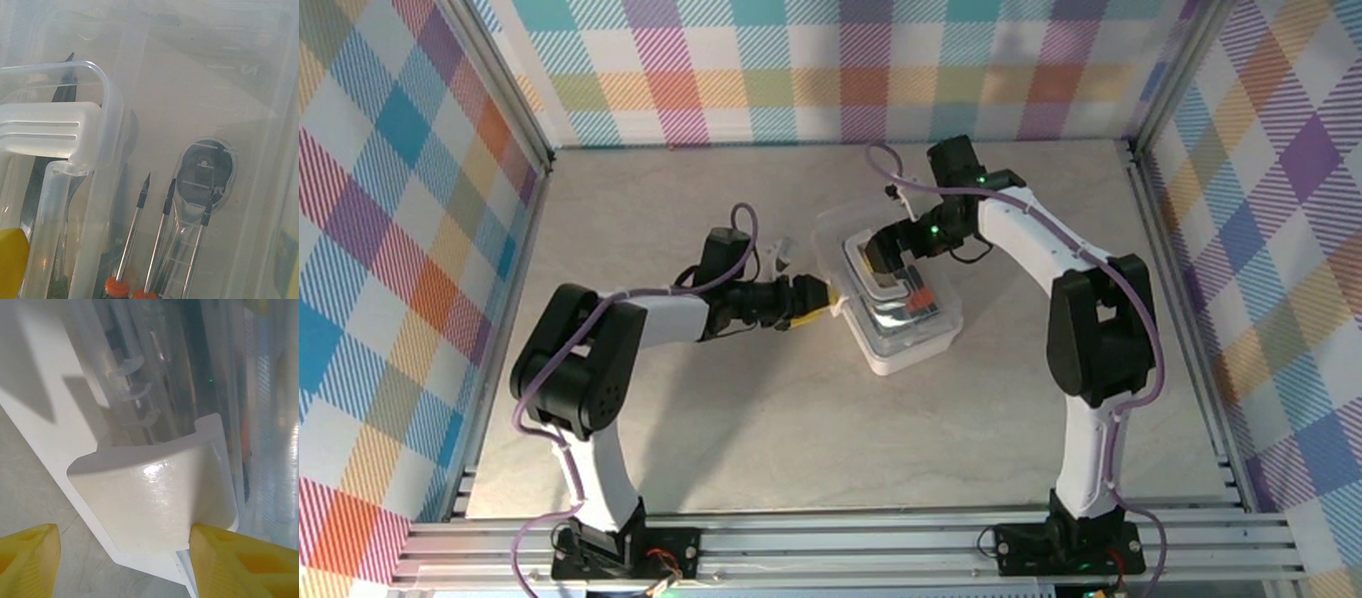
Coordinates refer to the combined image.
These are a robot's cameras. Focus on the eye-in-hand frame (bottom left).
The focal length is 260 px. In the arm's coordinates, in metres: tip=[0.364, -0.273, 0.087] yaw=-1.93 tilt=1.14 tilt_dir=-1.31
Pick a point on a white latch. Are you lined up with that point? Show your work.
White latch: at (153, 498)
Spot straight below the gripper: (125, 538)
Error right in the picture: about -0.005 m (measured in the arm's xy plane; from this camera angle, the point appears right of the landing spot)
Error up in the picture: about 0.015 m
Picture right, in the arm's axes = (cos(yaw), sin(yaw)) = (cos(-1.93), sin(-1.93)) = (-0.352, -0.936)
Picture up, in the arm's axes = (-sin(yaw), cos(yaw)) = (0.936, -0.352)
Move = error right * picture right + error up * picture up = -0.005 * (-0.352, -0.936) + 0.015 * (0.936, -0.352) = (0.016, -0.001) m
New position = tip + move = (0.364, -0.273) + (0.016, -0.001) = (0.380, -0.274) m
Length of the move = sqrt(0.016^2 + (-0.001)^2) = 0.016 m
Lined up (within 0.02 m)? 0.016 < 0.02, so yes
